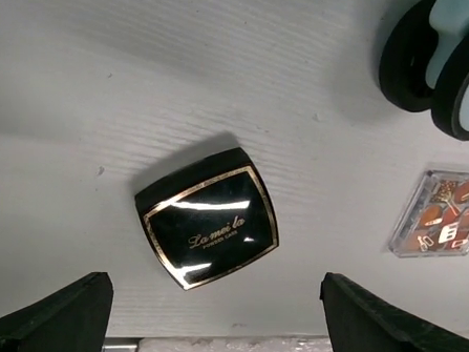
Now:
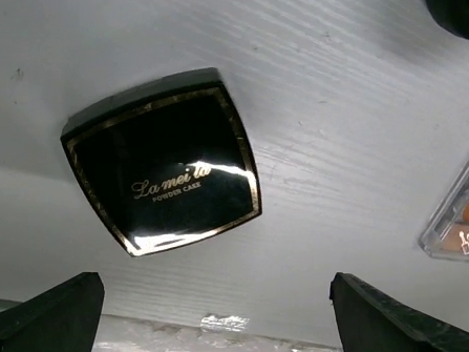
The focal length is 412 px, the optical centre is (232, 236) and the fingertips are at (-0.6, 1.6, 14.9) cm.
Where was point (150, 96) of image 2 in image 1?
[202, 177]
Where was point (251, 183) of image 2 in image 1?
[272, 225]
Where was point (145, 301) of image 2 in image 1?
[186, 321]
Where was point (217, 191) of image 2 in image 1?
[248, 235]
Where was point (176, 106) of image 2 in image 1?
[221, 182]
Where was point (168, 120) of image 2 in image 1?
[215, 191]
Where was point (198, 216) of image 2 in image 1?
[235, 254]
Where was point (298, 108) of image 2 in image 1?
[298, 166]
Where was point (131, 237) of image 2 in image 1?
[185, 276]
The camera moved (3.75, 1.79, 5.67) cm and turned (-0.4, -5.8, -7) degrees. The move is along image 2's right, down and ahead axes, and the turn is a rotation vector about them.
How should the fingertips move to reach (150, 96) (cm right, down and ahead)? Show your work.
In image 1: (202, 177)
Lens distortion: small
With the camera's turn undone = (202, 177) rotated by (0.4, 5.8, 7) degrees = (251, 173)
Parallax in x = 251 − 150 = 101 px
Pixels from centre = 251 − 232 = 19 px
Depth = (focal length × move right − pixels from centre × move ahead) / parallax = (412 × 3.75 − 19 × 5.67) / 101 = (1545 − 107.73) / 101 = 1437.27 / 101 = 14.2 cm
Right of the camera = (x − centre x) × depth / focal length = (150 − 232) × 14.2 / 412 = -2.8 cm
Down from the camera = (y − centre y) × depth / focal length = (96 − 236) × 14.2 / 412 = -4.8 cm
From the fingertips = (right, down, depth) − fingertips = (-2.8, -4.8, 14.2) − (-0.6, 1.6, 14.9) = (-2.2, -6.4, -0.7) cm
If I closed now, would that point be between the fingertips? no
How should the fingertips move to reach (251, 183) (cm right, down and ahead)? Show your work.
In image 1: (272, 225)
Lens distortion: small
With the camera's turn undone = (272, 225) rotated by (0.4, 5.8, 7) degrees = (316, 230)
Parallax in x = 316 − 251 = 65 px
Pixels from centre = 316 − 232 = 84 px
Depth = (focal length × move right − pixels from centre × move ahead) / parallax = (412 × 3.75 − 84 × 5.67) / 65 = (1545 − 476.28) / 65 = 1068.72 / 65 = 16.4 cm
Right of the camera = (x − centre x) × depth / focal length = (251 − 232) × 16.4 / 412 = 0.8 cm
Down from the camera = (y − centre y) × depth / focal length = (183 − 236) × 16.4 / 412 = -2.1 cm
From the fingertips = (right, down, depth) − fingertips = (0.8, -2.1, 16.4) − (-0.6, 1.6, 14.9) = (1.4, -3.7, 1.5) cm
If I closed now, would that point be between the fingertips? no
